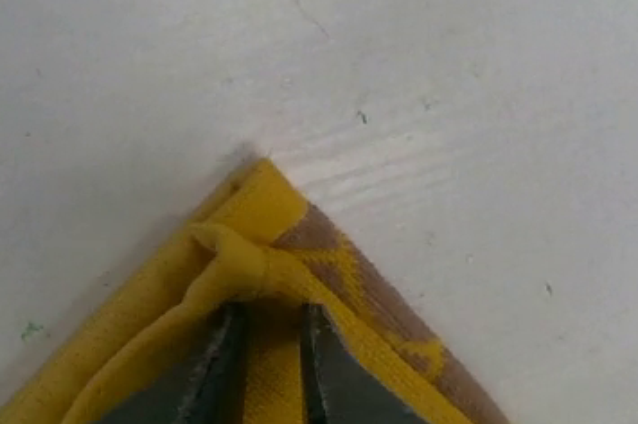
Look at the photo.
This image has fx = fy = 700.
Query: Is the yellow towel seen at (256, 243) within a radius of 30 mm around the gripper fingertips? Yes or no?
Result: Yes.
